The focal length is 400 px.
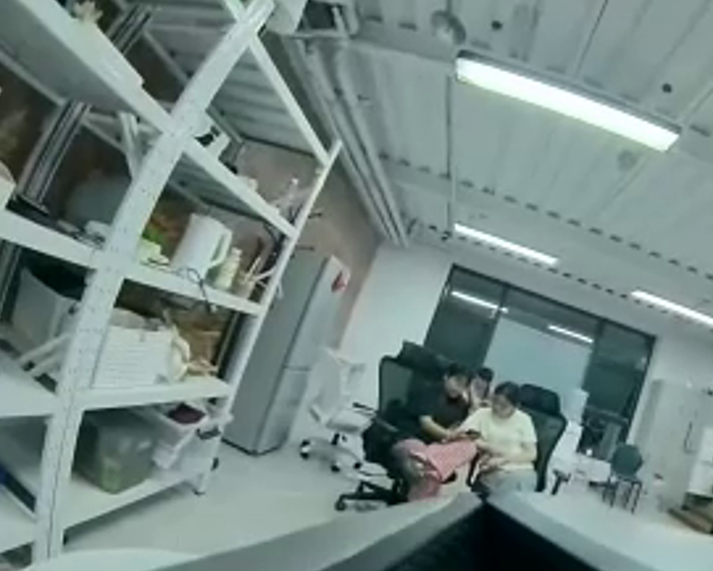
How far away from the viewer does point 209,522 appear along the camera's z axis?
1667mm

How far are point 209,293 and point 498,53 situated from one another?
1979 millimetres

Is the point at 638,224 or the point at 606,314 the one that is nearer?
the point at 638,224

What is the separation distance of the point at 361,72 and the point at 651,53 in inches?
79.06

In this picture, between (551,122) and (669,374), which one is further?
(669,374)

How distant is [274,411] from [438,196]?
256.2 centimetres

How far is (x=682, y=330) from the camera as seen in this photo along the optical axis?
12.914 feet

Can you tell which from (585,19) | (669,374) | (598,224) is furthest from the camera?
(669,374)

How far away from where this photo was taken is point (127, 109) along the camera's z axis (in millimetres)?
1061

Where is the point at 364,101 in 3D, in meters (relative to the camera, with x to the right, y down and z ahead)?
(0.014, -1.267, 2.645)

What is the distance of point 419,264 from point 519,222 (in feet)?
5.437

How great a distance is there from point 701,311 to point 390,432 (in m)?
3.762

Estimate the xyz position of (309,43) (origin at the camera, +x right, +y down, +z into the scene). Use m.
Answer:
(-0.331, -1.396, 2.176)

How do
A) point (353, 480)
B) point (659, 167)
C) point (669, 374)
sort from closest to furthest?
1. point (659, 167)
2. point (353, 480)
3. point (669, 374)

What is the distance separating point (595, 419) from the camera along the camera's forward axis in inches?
160.67

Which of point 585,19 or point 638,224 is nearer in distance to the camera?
point 585,19

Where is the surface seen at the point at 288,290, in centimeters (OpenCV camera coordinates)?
(-46.2, 3.6, 275.2)

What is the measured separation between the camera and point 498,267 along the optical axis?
4724 millimetres

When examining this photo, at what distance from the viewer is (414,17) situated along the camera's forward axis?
6.816 feet

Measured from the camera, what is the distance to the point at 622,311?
4181 mm

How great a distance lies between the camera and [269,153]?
8.930 ft

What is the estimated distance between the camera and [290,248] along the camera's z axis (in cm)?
203.6

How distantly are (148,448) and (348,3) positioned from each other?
2.158 meters
